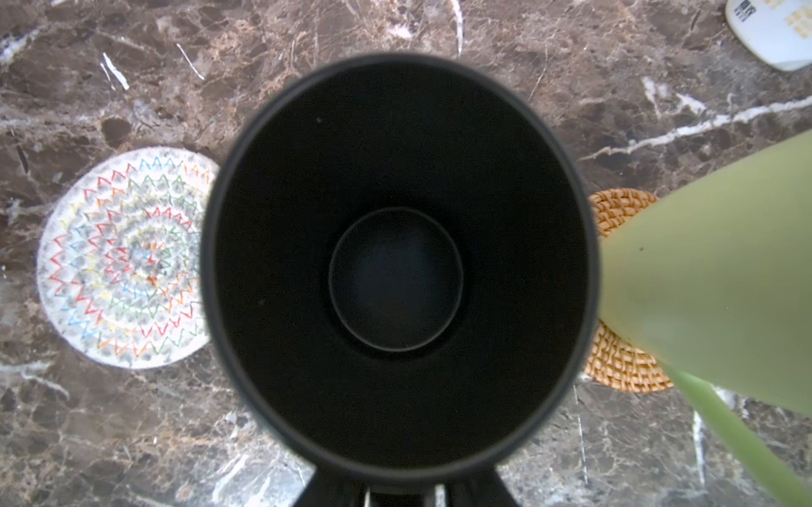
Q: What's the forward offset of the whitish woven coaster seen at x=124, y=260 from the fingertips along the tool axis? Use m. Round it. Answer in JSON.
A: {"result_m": 0.07}
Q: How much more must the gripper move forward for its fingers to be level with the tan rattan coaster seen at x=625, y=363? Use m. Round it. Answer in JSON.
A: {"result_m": 0.05}
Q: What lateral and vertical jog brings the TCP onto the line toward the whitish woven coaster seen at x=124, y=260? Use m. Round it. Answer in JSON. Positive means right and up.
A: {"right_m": -0.15, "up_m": 0.02}
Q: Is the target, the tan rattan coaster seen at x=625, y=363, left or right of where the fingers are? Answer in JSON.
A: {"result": "right"}
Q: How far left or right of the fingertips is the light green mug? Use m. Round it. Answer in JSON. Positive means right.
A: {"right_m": 0.09}
